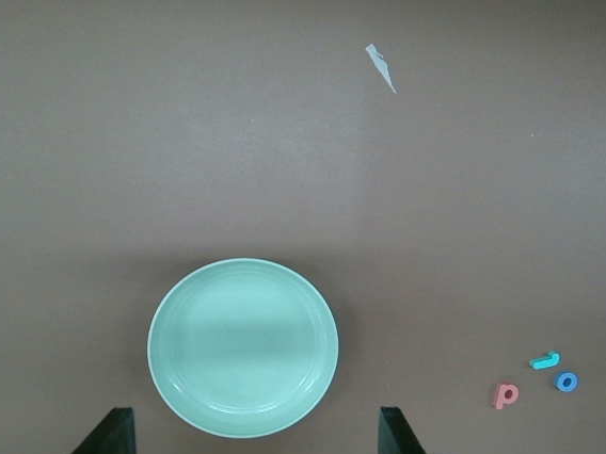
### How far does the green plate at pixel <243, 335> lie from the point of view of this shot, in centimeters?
45cm.

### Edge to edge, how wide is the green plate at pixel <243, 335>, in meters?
0.20m.

